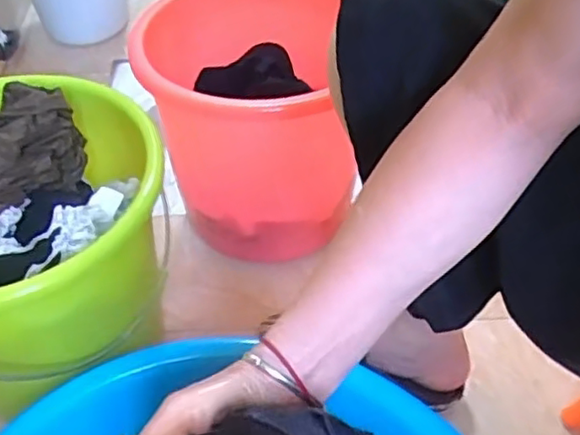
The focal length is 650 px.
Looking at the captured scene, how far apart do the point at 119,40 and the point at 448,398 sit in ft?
3.079

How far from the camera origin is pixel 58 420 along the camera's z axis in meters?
0.595

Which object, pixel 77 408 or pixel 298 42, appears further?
pixel 298 42

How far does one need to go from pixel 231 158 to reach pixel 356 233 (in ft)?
1.143

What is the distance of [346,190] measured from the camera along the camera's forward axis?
83.5 centimetres

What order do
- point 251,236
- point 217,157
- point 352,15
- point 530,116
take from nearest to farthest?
point 530,116
point 352,15
point 217,157
point 251,236

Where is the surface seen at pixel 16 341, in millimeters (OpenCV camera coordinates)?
(-250, 114, 586)

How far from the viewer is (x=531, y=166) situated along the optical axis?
1.306 feet

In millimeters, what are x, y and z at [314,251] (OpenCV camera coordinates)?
(32, 47, 900)

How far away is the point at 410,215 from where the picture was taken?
0.393m

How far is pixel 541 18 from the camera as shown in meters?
0.330

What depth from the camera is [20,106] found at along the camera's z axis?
1.976 ft

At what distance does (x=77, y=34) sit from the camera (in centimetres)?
132.5

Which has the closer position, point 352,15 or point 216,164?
point 352,15

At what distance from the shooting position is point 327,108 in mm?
690

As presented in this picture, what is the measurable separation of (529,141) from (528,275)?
0.181m

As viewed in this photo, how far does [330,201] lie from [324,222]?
0.051 meters

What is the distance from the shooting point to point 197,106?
26.15 inches

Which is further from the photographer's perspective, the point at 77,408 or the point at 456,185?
the point at 77,408

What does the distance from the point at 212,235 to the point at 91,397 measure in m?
0.315

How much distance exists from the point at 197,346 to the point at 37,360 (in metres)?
0.152

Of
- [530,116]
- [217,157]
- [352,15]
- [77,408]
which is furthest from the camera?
[217,157]

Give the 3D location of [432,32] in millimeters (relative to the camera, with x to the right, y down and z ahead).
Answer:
(100, -130, 464)
